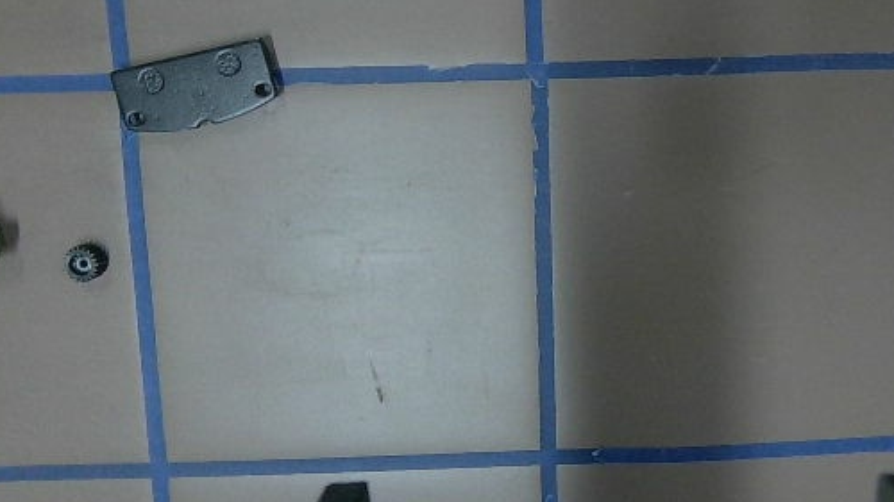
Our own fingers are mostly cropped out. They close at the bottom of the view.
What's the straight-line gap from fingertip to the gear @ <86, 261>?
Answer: About 43.6 centimeters.
